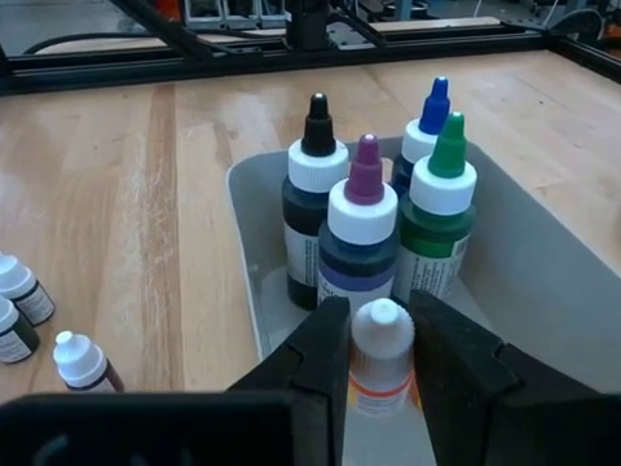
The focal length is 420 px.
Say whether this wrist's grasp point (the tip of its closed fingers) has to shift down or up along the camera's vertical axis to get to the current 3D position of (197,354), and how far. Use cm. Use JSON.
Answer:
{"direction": "down", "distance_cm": 4.5}

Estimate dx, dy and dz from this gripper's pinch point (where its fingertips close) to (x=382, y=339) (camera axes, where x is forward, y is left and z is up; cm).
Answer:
(-1.6, 0.2, -0.5)

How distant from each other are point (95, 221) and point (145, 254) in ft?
0.187

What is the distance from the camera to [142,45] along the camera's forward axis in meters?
0.546

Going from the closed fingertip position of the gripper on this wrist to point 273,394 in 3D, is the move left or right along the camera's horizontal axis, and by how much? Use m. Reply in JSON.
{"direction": "left", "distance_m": 0.021}

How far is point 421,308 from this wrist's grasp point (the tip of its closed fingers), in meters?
0.017

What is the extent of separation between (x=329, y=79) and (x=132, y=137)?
240 millimetres

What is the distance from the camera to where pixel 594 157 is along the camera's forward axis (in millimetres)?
370

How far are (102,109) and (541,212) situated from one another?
437mm

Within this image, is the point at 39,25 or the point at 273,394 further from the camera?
the point at 39,25

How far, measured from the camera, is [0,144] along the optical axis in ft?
1.313

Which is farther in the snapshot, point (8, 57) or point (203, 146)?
point (8, 57)

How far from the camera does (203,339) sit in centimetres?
23.2

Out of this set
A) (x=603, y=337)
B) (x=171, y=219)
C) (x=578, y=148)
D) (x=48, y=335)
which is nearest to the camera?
(x=603, y=337)

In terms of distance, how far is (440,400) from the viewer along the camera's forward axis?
0.079 m

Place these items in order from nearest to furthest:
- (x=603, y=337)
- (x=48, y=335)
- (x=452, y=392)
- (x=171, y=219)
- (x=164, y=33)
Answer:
1. (x=452, y=392)
2. (x=603, y=337)
3. (x=48, y=335)
4. (x=171, y=219)
5. (x=164, y=33)

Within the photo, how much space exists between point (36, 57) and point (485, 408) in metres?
0.613

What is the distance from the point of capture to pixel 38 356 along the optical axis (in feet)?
0.745

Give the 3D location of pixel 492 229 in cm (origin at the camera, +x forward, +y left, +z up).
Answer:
(22.0, -9.8, 0.2)

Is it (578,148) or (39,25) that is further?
(39,25)

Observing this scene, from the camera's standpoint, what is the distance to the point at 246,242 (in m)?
0.237

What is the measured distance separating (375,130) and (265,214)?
0.218 metres

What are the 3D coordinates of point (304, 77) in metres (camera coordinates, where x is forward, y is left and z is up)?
(0.521, 0.006, 0.193)

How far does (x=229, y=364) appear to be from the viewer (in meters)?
0.220

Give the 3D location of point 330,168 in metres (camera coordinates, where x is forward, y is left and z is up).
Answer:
(0.184, -0.009, 0.028)

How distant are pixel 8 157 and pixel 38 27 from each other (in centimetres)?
332.1

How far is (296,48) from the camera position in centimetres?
53.6
